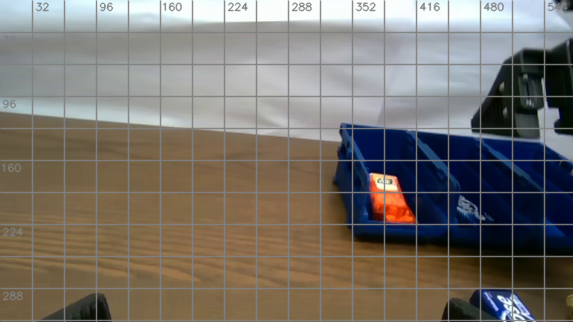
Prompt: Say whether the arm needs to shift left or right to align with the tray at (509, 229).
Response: Right, as far as I can tell.

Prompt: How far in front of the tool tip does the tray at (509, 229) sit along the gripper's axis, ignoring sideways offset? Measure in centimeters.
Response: Close to 28.2 cm.

